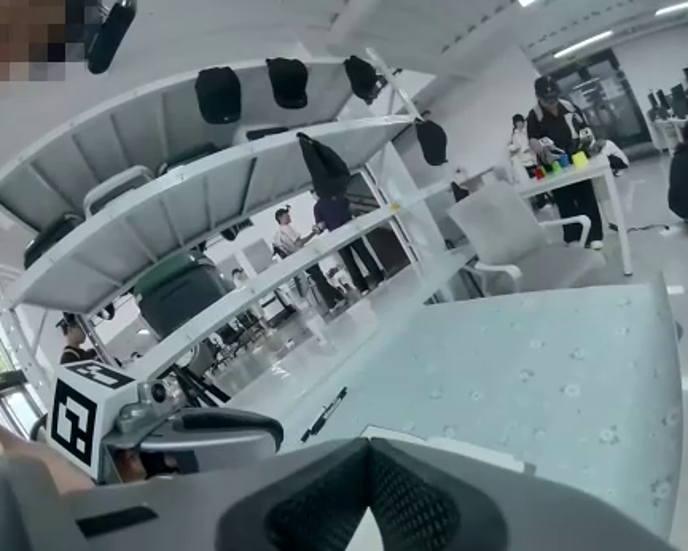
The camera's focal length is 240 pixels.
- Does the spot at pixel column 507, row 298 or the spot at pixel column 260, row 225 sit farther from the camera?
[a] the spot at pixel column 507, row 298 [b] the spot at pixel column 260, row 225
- b
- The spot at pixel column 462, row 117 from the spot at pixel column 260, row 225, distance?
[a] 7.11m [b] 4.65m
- b
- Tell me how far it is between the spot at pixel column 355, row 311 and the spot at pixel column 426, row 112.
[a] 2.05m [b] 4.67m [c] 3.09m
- b
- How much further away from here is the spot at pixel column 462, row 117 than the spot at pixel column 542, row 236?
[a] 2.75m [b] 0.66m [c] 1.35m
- a
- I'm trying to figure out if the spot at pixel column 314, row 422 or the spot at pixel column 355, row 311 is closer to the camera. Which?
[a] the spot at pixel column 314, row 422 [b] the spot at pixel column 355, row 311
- a
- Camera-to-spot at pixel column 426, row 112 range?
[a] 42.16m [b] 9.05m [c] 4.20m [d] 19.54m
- c
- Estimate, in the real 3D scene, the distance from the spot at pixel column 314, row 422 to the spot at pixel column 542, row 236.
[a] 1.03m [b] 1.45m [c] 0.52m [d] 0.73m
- b
